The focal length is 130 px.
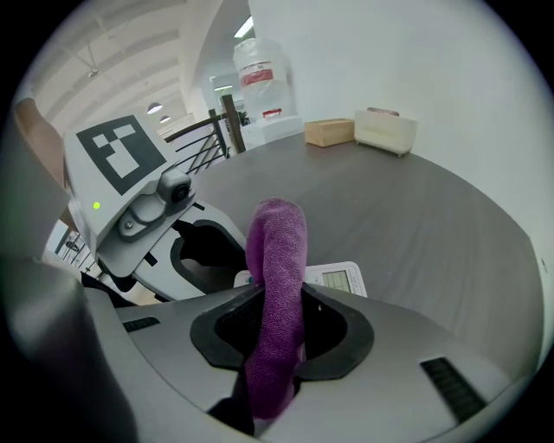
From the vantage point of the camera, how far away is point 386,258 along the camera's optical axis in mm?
137

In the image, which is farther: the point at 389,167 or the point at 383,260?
the point at 389,167

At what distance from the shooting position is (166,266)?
76 mm

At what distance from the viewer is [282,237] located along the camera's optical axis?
110 millimetres

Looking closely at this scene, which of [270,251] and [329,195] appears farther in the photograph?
[329,195]

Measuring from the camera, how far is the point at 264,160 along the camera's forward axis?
429 millimetres

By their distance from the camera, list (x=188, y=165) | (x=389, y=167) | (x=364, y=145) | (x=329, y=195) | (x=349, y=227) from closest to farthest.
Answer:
(x=349, y=227), (x=329, y=195), (x=389, y=167), (x=364, y=145), (x=188, y=165)

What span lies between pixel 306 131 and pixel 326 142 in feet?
0.342

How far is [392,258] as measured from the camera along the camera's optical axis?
0.134 meters

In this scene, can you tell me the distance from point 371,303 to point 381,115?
506mm

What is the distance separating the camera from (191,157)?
2064 millimetres

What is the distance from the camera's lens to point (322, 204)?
0.226m

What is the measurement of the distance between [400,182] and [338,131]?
0.307 meters

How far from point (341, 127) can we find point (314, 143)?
0.392 ft

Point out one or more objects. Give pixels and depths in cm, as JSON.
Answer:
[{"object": "purple cloth", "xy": [278, 260], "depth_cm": 10.1}]

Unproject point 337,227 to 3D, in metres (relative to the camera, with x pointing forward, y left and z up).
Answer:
(0.187, -0.085, -0.013)

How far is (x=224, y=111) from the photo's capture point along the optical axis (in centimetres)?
152.6

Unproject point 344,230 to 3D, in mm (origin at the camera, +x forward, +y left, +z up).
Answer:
(180, -93, -17)
